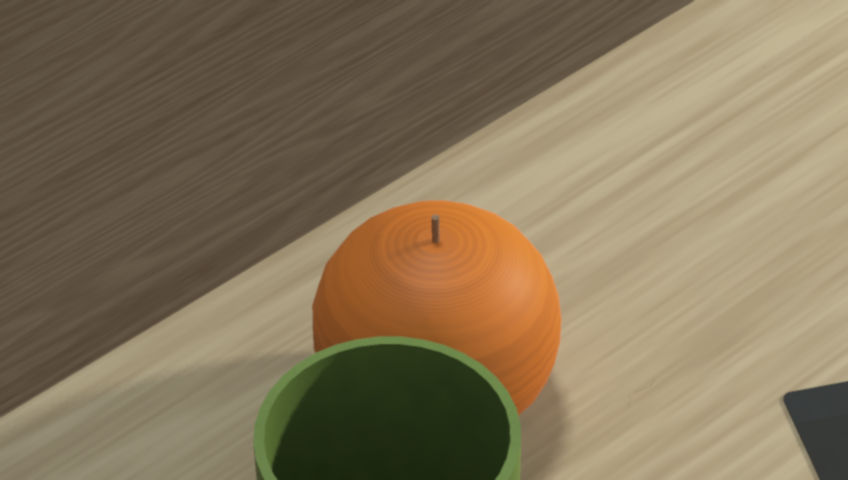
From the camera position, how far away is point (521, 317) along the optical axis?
766mm

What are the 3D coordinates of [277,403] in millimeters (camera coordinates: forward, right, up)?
(694, -42, -47)

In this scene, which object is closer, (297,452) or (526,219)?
(297,452)

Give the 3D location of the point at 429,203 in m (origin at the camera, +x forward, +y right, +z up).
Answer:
(0.791, 0.002, 0.012)

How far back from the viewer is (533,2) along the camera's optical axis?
220.7 centimetres

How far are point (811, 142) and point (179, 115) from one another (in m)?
1.240

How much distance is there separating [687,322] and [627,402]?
44mm

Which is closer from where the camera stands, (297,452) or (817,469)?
(297,452)

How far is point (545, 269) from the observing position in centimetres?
78.7

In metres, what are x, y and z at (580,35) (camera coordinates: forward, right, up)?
(2.173, 0.140, 0.182)

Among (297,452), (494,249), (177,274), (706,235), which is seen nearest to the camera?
(297,452)

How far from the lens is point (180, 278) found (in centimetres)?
195.7

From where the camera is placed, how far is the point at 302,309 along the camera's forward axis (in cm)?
85.4

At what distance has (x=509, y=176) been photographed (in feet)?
2.961

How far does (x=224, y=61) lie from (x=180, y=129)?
0.315 ft

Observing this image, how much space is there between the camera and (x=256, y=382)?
0.829 meters

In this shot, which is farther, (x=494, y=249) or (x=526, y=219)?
(x=526, y=219)

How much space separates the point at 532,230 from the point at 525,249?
10.0 cm

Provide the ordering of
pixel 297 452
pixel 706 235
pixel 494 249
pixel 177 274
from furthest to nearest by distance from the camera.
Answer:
pixel 177 274 > pixel 706 235 > pixel 494 249 > pixel 297 452

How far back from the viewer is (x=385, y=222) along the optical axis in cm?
78.3

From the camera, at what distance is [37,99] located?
2.117 m

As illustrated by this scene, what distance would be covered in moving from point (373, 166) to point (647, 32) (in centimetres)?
109.7
